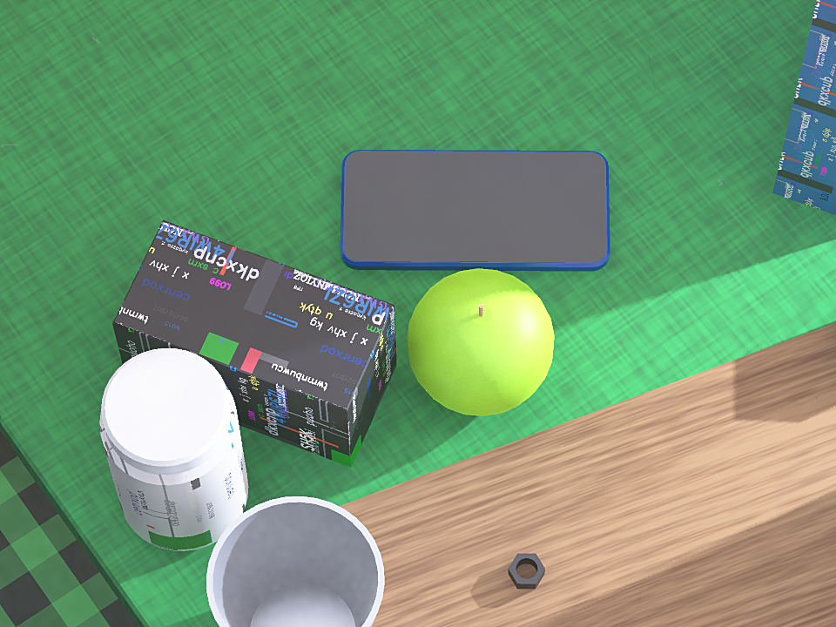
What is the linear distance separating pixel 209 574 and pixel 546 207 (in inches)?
11.61

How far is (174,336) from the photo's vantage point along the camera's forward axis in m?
1.468

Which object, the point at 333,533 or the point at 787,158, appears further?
the point at 787,158

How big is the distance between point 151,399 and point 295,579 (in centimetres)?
13.8

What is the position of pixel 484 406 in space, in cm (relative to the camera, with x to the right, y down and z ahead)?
(3.3, 4.7, 149.3)

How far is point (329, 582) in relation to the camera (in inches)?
58.41

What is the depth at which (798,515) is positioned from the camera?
4.951 feet

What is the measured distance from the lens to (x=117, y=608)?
2.181 metres

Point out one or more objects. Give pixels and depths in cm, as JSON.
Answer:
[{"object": "jar", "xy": [174, 448], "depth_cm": 139.9}, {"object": "box", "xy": [266, 338], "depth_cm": 146.8}]

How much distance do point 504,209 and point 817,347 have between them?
17.9 cm

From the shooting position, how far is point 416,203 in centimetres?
157.4

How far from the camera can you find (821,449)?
1524mm

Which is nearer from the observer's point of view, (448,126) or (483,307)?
(483,307)

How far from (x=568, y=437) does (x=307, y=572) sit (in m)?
0.154

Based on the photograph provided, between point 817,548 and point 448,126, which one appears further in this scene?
point 448,126

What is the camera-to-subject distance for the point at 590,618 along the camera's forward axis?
1.487 metres

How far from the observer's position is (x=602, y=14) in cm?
163.0

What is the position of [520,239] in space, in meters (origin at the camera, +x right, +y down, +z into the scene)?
(0.054, -0.039, 1.565)
